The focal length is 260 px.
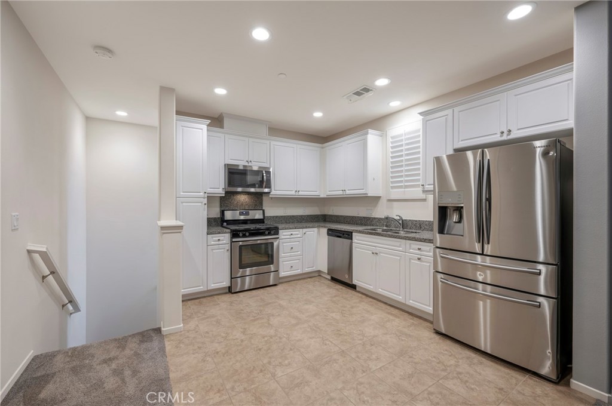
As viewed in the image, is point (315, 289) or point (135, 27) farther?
point (315, 289)

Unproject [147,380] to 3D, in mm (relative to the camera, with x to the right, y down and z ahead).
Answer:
(-1195, 1339, 1979)

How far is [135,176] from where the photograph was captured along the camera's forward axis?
4543mm

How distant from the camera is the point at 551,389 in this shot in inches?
74.7

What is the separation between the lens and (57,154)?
9.31 ft

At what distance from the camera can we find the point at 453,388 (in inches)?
75.2

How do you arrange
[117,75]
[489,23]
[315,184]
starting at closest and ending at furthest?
[489,23] → [117,75] → [315,184]

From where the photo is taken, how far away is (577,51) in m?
1.89

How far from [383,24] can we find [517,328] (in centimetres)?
264

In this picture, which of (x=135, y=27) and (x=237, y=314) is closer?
(x=135, y=27)

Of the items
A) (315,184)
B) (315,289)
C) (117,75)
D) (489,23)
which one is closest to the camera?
(489,23)

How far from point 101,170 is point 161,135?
82.3 inches

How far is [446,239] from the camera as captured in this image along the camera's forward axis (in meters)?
2.57

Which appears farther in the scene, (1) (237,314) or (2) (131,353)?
(1) (237,314)

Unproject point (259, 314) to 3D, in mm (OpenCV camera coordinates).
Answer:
(-560, 1355, 3166)

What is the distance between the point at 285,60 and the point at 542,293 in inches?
116

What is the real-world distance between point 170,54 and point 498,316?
373 centimetres

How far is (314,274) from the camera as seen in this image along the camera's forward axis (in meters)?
4.84

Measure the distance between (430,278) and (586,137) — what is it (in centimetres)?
178

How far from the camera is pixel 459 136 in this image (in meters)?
2.87

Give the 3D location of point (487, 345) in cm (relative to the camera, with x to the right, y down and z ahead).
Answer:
(157, 123, 227)

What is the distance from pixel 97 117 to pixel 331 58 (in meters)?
4.01

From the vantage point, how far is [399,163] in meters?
3.95
